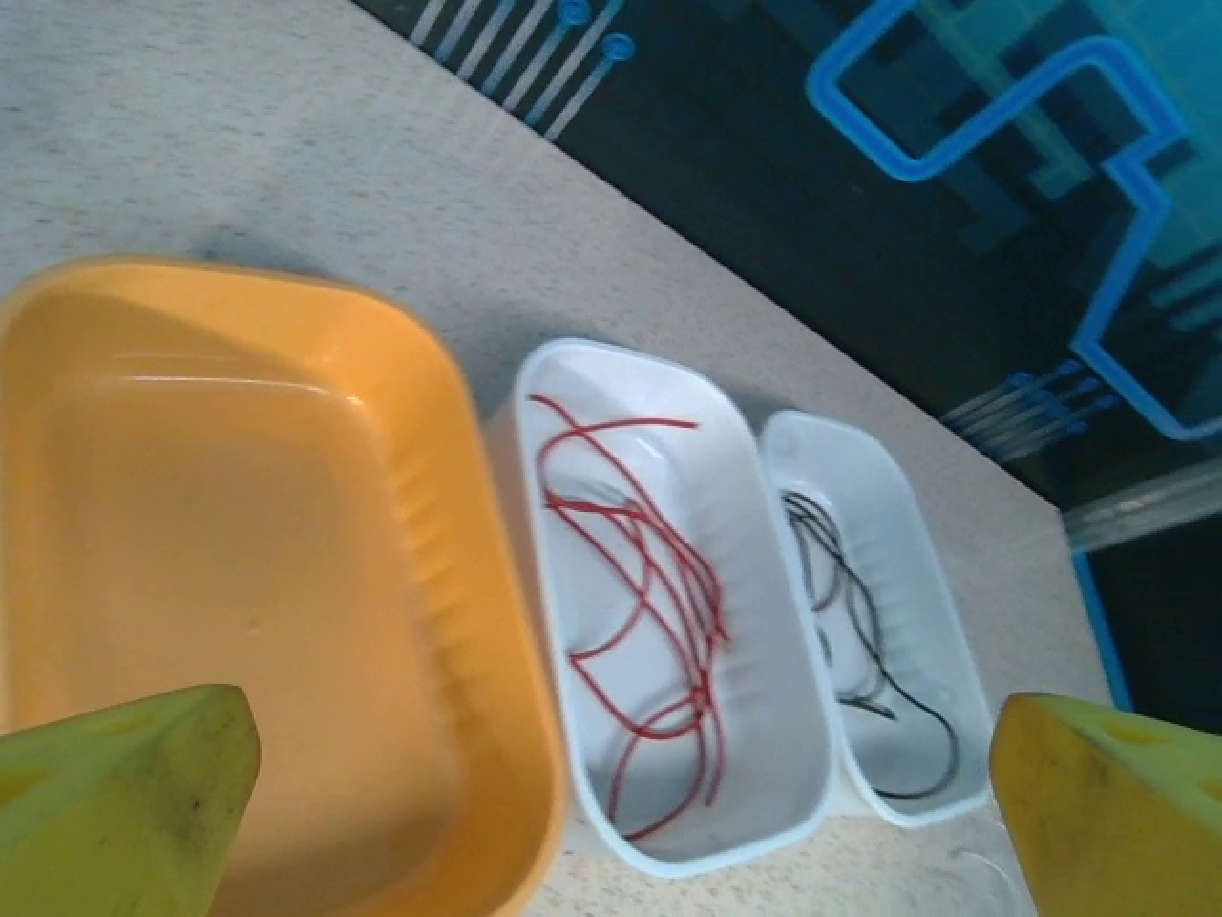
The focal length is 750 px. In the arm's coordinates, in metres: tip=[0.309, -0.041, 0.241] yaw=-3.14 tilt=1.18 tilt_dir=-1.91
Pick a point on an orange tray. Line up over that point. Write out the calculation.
Orange tray: at (249, 497)
Where the gripper would land: (197, 855)
Gap right in the picture ~ -0.019 m (as if seen from straight overhead; perspective puts the point's pixel right of the landing spot)
Gap up in the picture ~ 0.129 m
Picture right, in the arm's axes = (cos(yaw), sin(yaw)) = (cos(-3.14), sin(-3.14)) = (-1.000, -0.002)
Picture up, in the arm's axes = (-sin(yaw), cos(yaw)) = (0.002, -1.000)
Move = gap right * picture right + gap up * picture up = -0.019 * (-1.000, -0.002) + 0.129 * (0.002, -1.000) = (0.019, -0.129) m
New position = tip + move = (0.309, -0.041) + (0.019, -0.129) = (0.328, -0.170) m
Distance to move = sqrt(0.019**2 + (-0.129)**2) = 0.130 m
Lined up before the move (within 0.02 m)? 0.130 >= 0.02, so no
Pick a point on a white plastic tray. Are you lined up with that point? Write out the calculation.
White plastic tray: at (701, 472)
Where the gripper would land: (197, 855)
Gap right in the picture ~ 0.214 m
Gap up in the picture ~ 0.220 m
Picture right, in the arm's axes = (cos(yaw), sin(yaw)) = (cos(-3.14), sin(-3.14)) = (-1.000, -0.002)
Picture up, in the arm's axes = (-sin(yaw), cos(yaw)) = (0.002, -1.000)
Move = gap right * picture right + gap up * picture up = 0.214 * (-1.000, -0.002) + 0.220 * (0.002, -1.000) = (-0.214, -0.220) m
New position = tip + move = (0.309, -0.041) + (-0.214, -0.220) = (0.095, -0.261) m
Distance to move = sqrt((-0.214)**2 + (-0.220)**2) = 0.307 m
Lined up (within 0.02 m)? 0.307 >= 0.02, so no
